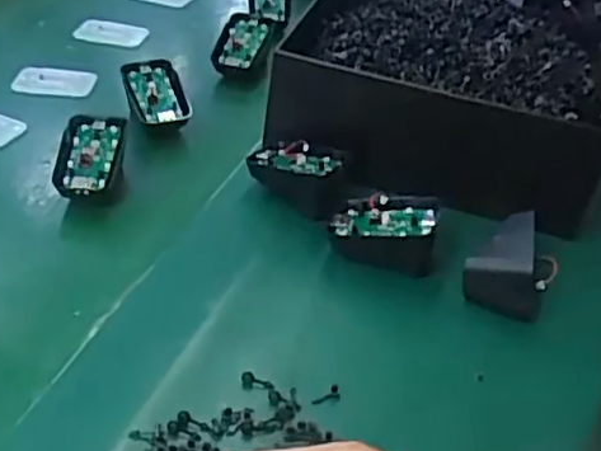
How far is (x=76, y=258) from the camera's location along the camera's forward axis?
1.593ft

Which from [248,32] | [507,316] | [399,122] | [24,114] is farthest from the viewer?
[248,32]

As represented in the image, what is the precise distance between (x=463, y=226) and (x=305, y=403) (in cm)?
20.6

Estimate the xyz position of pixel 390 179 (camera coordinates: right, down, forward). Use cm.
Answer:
(6.3, -3.2, 56.3)

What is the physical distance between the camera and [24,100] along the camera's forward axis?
0.650 meters

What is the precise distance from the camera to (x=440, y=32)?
23.89 inches

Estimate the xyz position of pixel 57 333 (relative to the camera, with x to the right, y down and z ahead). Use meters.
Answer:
(-0.138, 0.062, 0.437)

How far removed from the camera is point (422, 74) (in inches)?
22.50

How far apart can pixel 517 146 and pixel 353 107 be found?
0.110 m

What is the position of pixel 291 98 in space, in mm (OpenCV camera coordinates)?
(-7, -88, 551)

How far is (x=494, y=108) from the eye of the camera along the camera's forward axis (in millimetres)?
531

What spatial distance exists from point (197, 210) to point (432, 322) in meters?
0.183

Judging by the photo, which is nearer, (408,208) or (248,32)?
(408,208)

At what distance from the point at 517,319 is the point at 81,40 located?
49.0cm

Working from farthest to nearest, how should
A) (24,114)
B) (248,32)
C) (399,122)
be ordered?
(248,32) > (24,114) > (399,122)

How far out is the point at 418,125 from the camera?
539 mm

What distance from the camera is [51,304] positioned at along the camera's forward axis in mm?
453

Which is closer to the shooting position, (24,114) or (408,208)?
(408,208)

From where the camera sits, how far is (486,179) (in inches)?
21.79

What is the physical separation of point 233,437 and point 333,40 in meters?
0.327

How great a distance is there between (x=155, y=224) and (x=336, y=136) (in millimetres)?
139

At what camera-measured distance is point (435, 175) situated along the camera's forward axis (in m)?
0.558

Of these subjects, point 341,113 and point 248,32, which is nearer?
point 341,113
